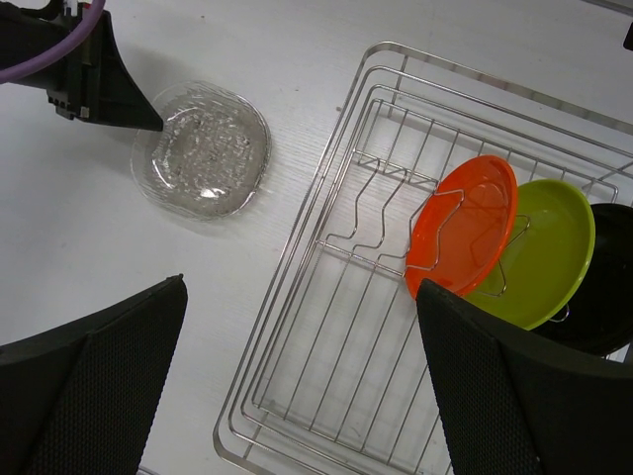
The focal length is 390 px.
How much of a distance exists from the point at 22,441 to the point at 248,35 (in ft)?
1.622

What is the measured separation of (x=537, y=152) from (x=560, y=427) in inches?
17.48

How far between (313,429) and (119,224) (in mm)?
336

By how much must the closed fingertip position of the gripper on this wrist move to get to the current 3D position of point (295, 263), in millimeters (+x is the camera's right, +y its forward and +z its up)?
(-19, 302, -7)

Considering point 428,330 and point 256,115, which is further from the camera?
point 256,115

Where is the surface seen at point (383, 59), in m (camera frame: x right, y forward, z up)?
(0.078, 0.453, 0.216)

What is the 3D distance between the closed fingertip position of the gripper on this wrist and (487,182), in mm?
257

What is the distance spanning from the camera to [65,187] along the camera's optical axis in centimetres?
47.9

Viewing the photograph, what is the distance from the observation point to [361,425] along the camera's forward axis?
434mm

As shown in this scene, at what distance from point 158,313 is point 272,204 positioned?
340 mm

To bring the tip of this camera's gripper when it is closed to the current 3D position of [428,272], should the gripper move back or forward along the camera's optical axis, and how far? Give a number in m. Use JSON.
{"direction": "forward", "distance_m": 0.215}

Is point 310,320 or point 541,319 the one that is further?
point 310,320

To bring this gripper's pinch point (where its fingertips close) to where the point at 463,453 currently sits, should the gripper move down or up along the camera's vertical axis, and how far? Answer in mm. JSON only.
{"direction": "down", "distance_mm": 40}

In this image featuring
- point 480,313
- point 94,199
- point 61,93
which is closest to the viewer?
point 480,313

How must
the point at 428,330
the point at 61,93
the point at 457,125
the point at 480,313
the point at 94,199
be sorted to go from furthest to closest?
the point at 94,199 → the point at 457,125 → the point at 61,93 → the point at 428,330 → the point at 480,313

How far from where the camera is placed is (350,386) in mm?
437

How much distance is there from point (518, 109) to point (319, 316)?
0.327 m

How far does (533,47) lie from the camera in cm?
43.8

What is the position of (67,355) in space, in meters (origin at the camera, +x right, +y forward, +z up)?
(-0.051, 0.078, -0.023)

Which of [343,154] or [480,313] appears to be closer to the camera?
[480,313]

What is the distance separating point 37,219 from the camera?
481mm

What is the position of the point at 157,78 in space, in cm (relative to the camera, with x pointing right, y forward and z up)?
(-19.7, 47.6, 20.4)

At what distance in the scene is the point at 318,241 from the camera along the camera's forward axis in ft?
1.460

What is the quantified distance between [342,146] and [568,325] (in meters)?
0.290

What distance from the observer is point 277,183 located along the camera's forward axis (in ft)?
1.500

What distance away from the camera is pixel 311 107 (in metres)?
0.458

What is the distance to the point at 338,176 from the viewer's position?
0.452 meters
